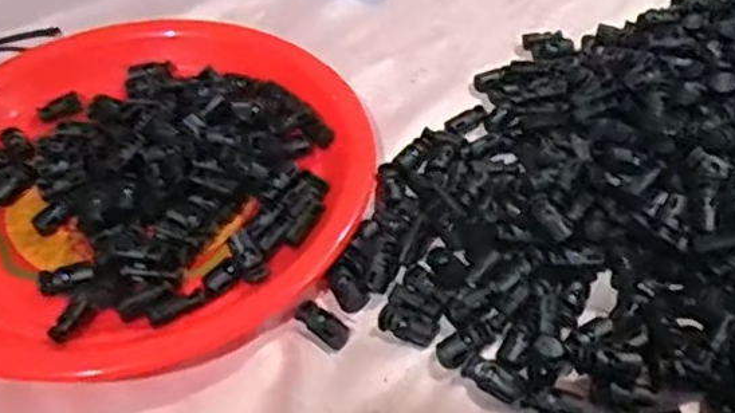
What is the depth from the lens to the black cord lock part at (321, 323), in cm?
38.1
